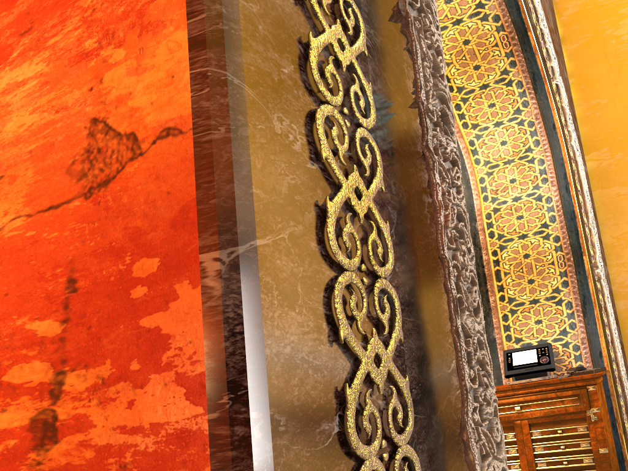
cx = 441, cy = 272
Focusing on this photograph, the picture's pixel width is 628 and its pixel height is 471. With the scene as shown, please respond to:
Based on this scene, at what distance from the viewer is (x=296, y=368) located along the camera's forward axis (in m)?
0.81

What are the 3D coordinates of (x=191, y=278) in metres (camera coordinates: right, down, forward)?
(-0.36, 0.01, 0.75)

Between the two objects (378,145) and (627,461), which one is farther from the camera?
(627,461)

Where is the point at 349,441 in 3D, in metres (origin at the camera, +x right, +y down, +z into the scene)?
(-0.15, 0.29, 0.89)

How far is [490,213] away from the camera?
17.2 ft

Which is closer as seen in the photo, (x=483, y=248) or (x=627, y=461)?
(x=627, y=461)

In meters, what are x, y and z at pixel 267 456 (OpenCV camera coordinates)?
(-0.23, 0.25, 0.72)

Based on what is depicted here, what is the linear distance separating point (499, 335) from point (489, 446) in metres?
3.91

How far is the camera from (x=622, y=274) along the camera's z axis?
21.8 ft

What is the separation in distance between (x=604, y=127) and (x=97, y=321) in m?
6.99

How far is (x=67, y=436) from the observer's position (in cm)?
82

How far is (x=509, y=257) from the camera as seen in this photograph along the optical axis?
5.12 meters

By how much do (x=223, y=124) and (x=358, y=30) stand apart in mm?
613

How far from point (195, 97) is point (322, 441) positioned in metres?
0.57

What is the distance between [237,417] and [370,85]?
2.74 ft

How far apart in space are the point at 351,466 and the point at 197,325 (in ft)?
1.16

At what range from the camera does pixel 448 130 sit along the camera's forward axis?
1401mm

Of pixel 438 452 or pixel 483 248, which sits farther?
pixel 483 248

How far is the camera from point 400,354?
1124 mm

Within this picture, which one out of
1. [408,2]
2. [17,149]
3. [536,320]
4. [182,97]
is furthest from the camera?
[536,320]

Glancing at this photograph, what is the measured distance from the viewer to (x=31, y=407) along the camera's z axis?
86 cm

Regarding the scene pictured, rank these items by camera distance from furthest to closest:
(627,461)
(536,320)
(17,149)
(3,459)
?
(536,320)
(627,461)
(17,149)
(3,459)

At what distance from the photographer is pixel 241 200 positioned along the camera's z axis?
2.55 ft
